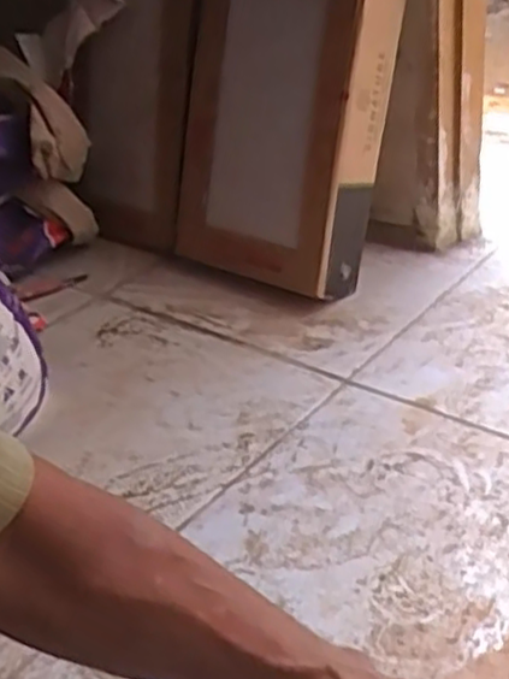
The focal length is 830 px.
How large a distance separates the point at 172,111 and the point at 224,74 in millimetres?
105

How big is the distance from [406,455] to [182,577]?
1.394 feet

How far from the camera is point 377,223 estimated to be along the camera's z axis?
1.17 metres

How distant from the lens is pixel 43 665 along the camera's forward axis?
2.070 feet

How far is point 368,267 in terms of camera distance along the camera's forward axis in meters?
1.13

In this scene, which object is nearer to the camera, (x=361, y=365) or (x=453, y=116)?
(x=361, y=365)

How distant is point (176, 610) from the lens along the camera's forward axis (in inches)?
15.63

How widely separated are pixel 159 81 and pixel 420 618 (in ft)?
2.75

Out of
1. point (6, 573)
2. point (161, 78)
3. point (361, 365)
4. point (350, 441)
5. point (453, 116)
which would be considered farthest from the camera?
point (161, 78)

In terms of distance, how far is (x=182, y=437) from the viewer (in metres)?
0.85

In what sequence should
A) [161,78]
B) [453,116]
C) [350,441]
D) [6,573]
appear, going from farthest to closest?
[161,78]
[453,116]
[350,441]
[6,573]

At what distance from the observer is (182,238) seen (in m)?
1.18

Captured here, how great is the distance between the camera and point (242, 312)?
1.06 m

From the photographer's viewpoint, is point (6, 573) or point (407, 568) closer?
point (6, 573)

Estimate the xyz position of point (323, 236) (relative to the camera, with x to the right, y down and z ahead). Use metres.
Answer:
(0.085, -0.126, 1.018)

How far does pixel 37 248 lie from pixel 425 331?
577 millimetres

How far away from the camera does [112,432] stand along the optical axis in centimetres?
86.4

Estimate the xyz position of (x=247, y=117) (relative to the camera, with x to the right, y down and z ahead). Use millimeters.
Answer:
(-9, -290, 1098)

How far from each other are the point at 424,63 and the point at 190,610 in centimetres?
79.6

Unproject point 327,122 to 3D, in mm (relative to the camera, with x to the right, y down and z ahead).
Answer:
(89, -260, 1002)

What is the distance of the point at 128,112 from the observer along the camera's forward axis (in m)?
1.22

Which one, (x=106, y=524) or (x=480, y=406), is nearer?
(x=106, y=524)

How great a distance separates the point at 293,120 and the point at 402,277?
0.25 metres
